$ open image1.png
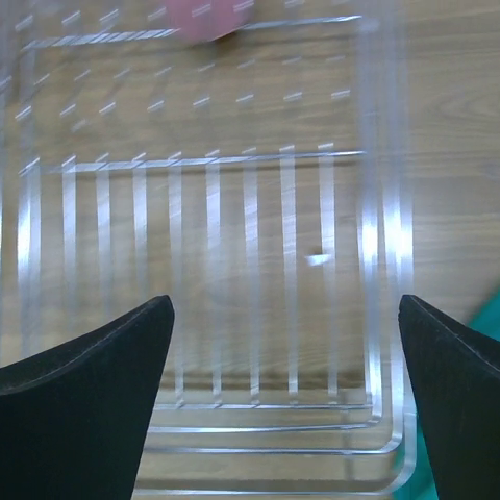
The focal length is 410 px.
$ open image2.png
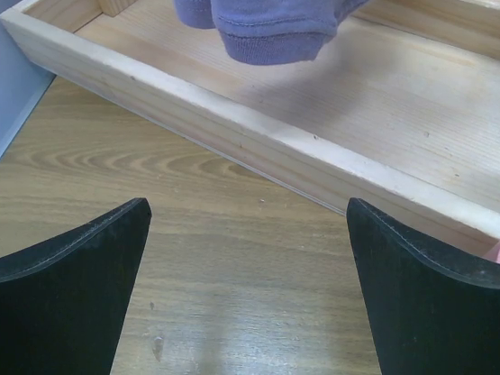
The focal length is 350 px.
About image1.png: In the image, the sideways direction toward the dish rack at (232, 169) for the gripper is left.
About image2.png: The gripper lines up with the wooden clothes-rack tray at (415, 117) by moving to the right.
